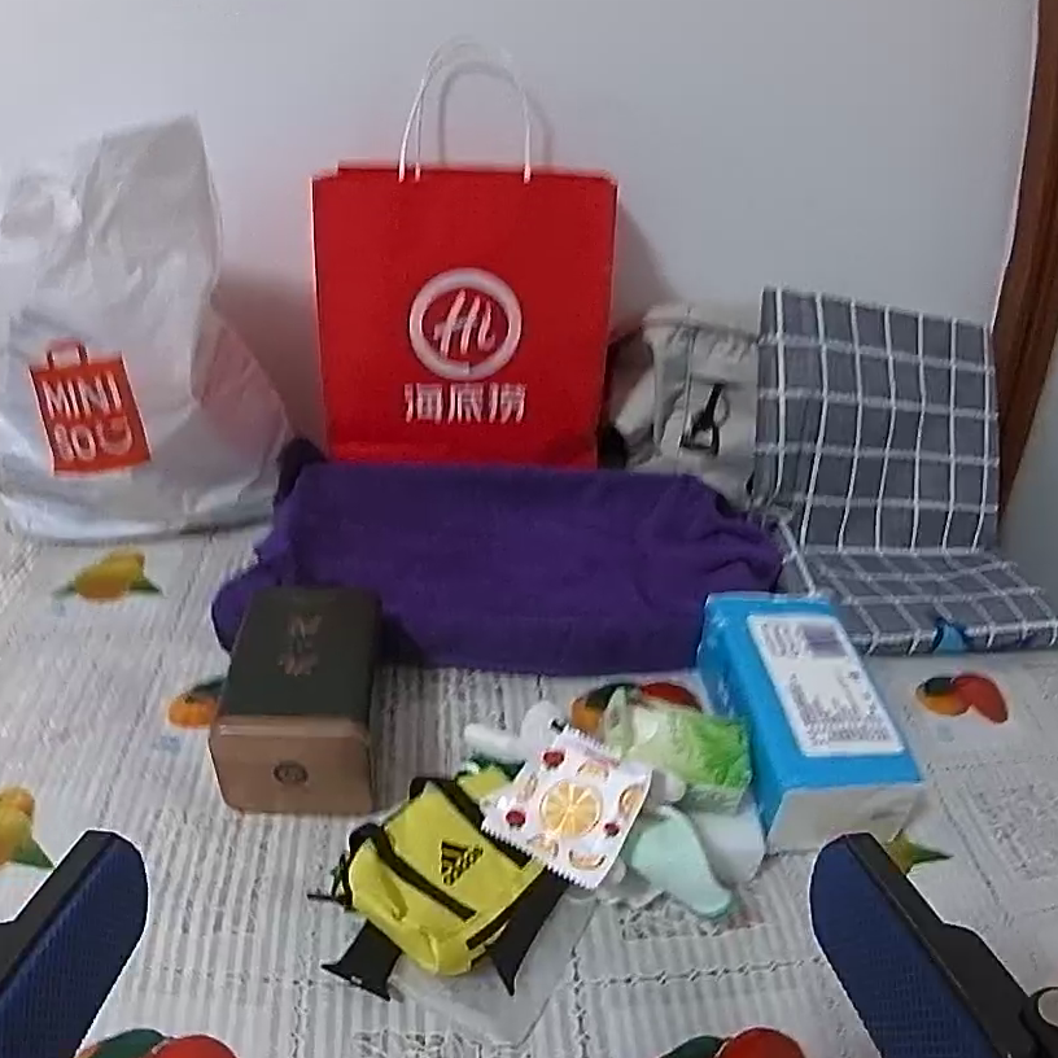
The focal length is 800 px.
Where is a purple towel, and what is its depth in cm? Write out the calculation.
Pixel: (490, 568)
Edges: (260, 545), (769, 588)
Size in the image = √((769 - 260)² + (588 - 545)²) = 511 px
True size ≈ 35.6 cm
Depth = focal length × true size / size in the image = 800 × 35.6 / 511 = 55.7 cm
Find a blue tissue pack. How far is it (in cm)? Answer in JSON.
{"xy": [778, 661], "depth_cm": 43.1}
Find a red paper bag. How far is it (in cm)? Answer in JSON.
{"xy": [462, 287], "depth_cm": 56.4}
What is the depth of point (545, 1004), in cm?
32.3
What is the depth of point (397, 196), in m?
0.52
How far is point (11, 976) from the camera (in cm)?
7.0
